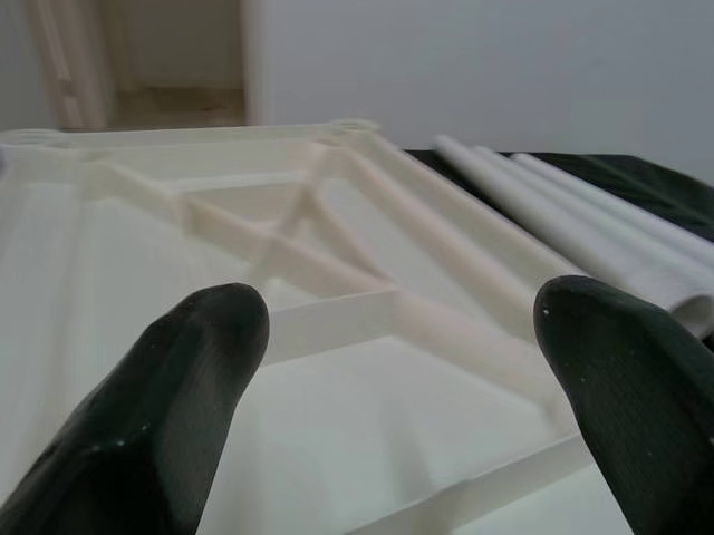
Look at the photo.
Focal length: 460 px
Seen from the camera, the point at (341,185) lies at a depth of forty-three centimetres.
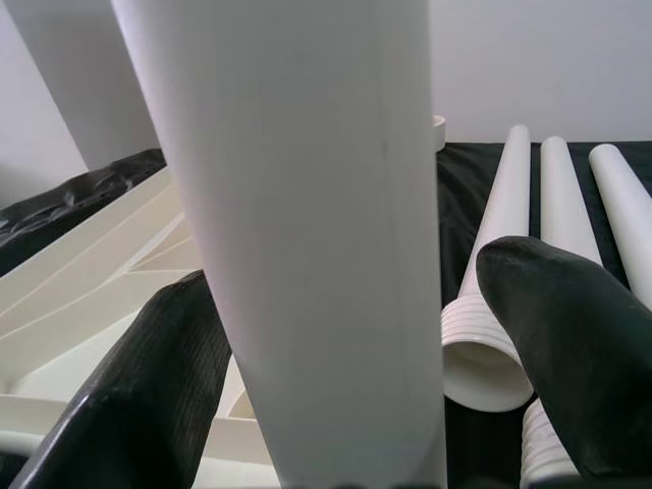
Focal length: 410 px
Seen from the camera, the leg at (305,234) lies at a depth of six centimetres.
